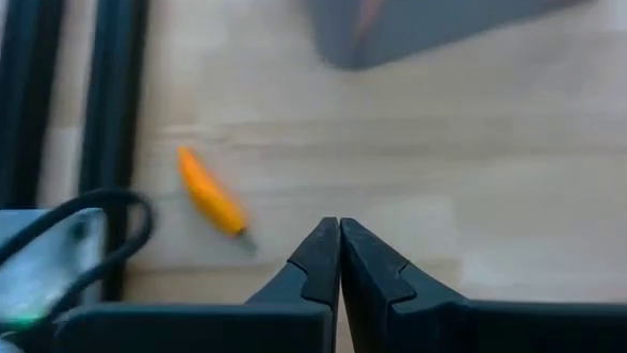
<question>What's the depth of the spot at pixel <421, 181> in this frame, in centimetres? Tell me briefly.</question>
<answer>The camera sees the spot at pixel <421, 181> at a depth of 18.4 cm.</answer>
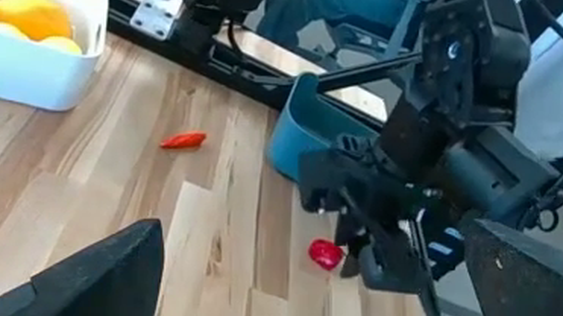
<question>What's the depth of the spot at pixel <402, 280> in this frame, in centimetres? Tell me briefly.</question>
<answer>The camera sees the spot at pixel <402, 280> at a depth of 40.5 cm.</answer>
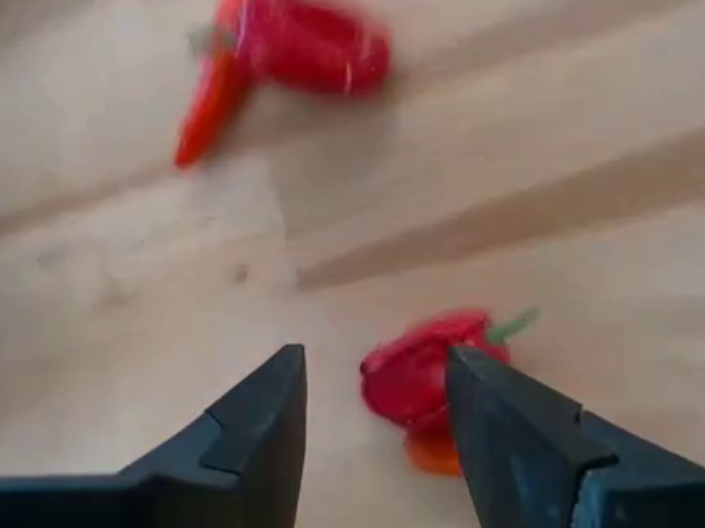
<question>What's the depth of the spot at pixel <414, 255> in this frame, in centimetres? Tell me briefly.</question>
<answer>The camera sees the spot at pixel <414, 255> at a depth of 13.9 cm.</answer>
